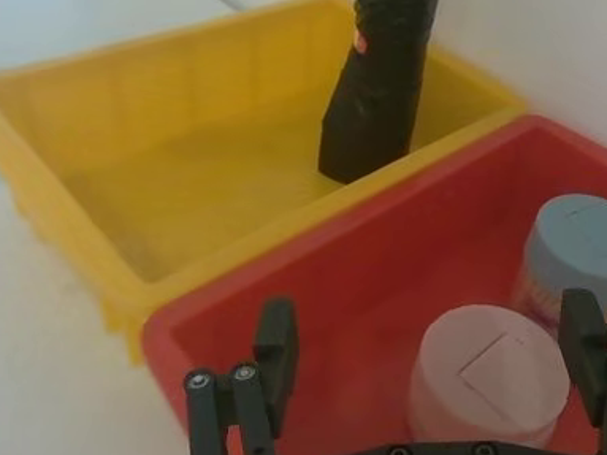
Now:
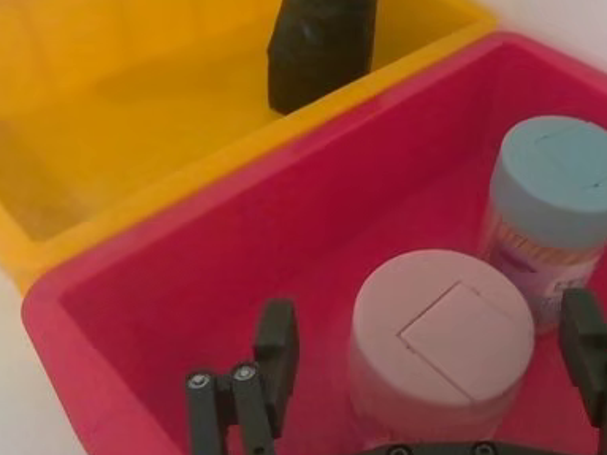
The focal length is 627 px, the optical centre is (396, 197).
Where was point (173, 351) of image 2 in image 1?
hidden
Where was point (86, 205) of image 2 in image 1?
[157, 252]
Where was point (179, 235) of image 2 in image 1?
[264, 283]
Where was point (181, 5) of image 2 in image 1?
[243, 77]
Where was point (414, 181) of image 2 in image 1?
[450, 244]
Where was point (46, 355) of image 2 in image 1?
[159, 380]
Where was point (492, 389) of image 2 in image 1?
[535, 422]
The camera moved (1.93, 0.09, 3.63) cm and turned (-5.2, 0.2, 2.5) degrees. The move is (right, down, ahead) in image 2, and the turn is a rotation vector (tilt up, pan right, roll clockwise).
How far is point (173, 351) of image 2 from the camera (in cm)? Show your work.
Same point in image 1: hidden, so can't triangulate
Estimated depth: about 22.5 cm
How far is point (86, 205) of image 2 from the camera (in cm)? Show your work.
Same point in image 1: (157, 252)
Lens distortion: small
Corrected for the turn = (157, 252) rotated by (5.2, -0.2, -2.5) degrees = (157, 205)
Shift in x = 157 - 86 = 71 px
Pixels from centre = 157 - 396 = -239 px
Depth = (focal length * move right - pixels from centre * move ahead) / shift = (627 * 1.93 - (-239) * 3.63) / 71 = (1210.11 - (-867.57)) / 71 = 2077.68 / 71 = 29.3 cm
